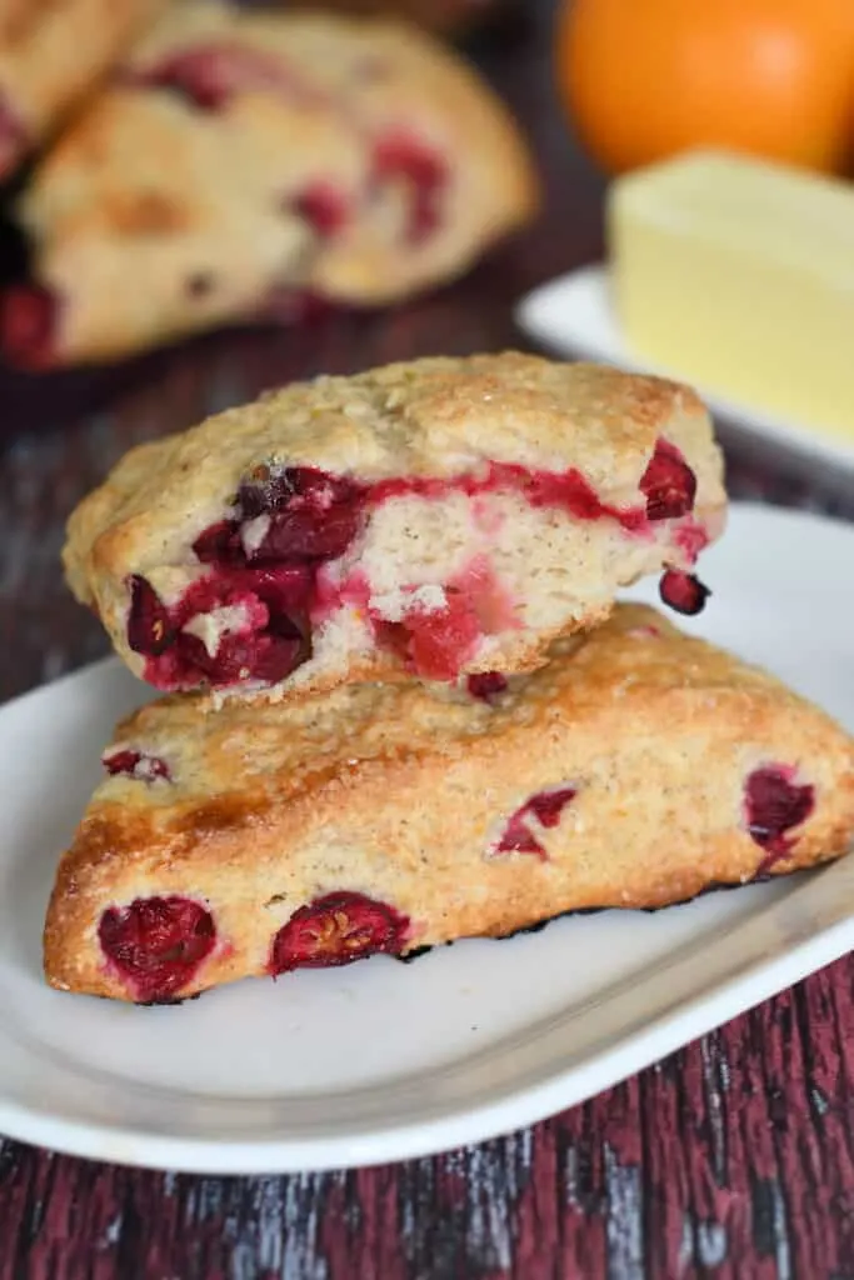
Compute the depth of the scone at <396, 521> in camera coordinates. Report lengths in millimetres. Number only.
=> 296
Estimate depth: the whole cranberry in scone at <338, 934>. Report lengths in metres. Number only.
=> 0.293
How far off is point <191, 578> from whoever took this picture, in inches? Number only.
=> 11.6
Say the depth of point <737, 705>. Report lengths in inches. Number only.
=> 11.7
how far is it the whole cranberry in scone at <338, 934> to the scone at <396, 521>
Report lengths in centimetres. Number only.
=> 4.9
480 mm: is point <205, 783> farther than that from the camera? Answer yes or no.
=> No.
